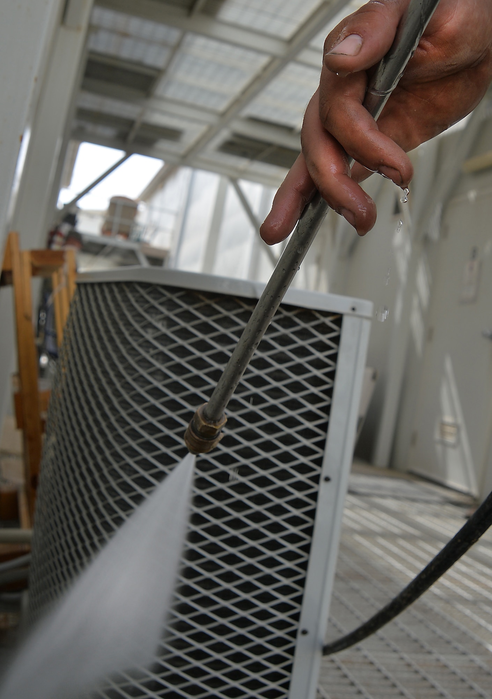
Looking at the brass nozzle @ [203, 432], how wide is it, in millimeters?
Roughly 28 millimeters

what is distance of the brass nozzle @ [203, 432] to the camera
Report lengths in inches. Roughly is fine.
Roughly 29 inches

